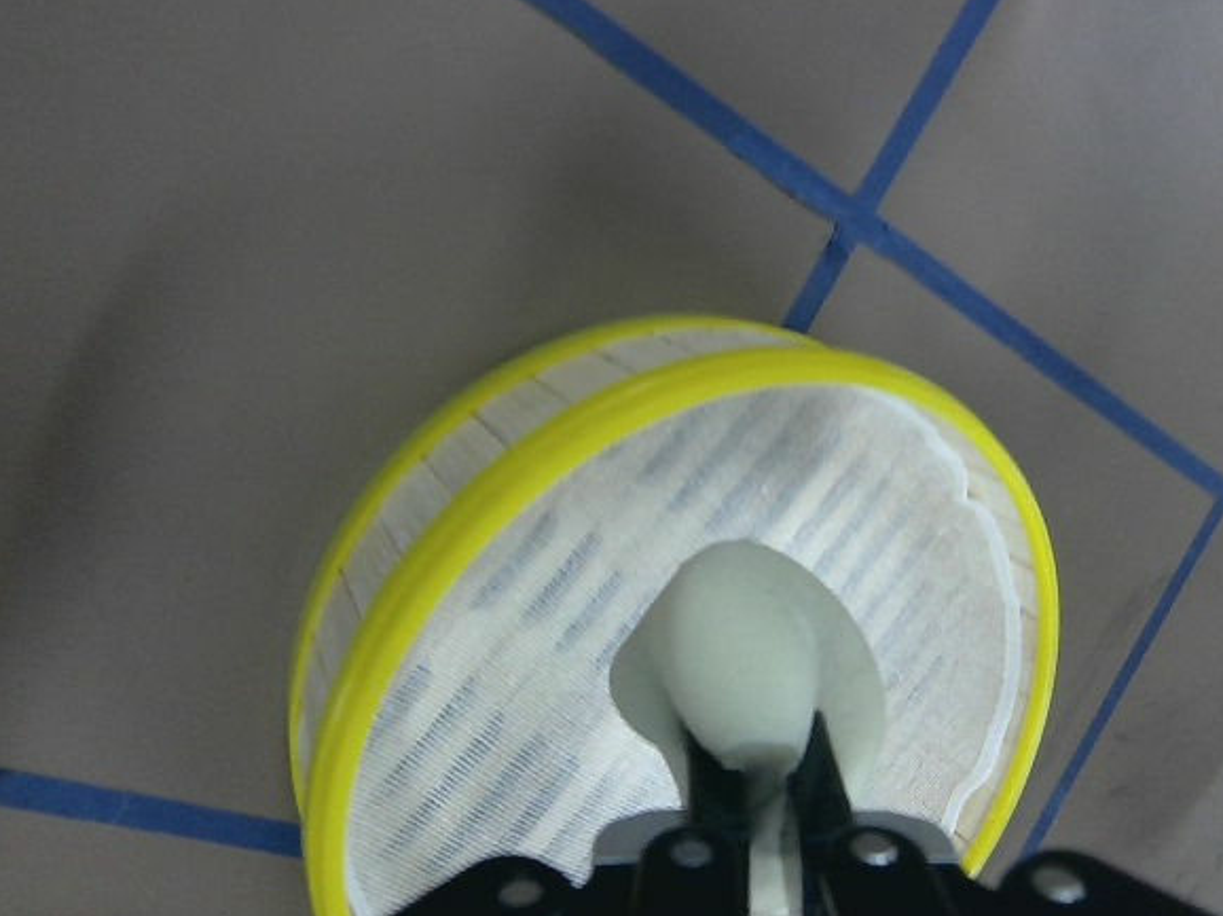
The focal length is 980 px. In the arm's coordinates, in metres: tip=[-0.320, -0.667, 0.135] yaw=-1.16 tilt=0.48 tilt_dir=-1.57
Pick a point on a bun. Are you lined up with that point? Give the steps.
Bun: pixel (739, 646)
Spot straight below the gripper: (541, 533)
Gap right in the picture ≈ -0.001 m
Gap up in the picture ≈ 0.022 m (measured parallel to the ground, though from here the point appears below the landing spot)
Picture right, in the arm's axes = (cos(yaw), sin(yaw)) = (cos(-1.16), sin(-1.16)) = (0.399, -0.917)
Picture up, in the arm's axes = (-sin(yaw), cos(yaw)) = (0.917, 0.399)
Move = gap right × picture right + gap up × picture up = -0.001 × (0.399, -0.917) + 0.022 × (0.917, 0.399) = (0.020, 0.010) m
New position = tip + move = (-0.320, -0.667) + (0.020, 0.010) = (-0.300, -0.657) m
Distance to move = √(0.020² + 0.010²) = 0.022 m
Lined up (within 0.02 m)? 0.022 ≥ 0.02, so no
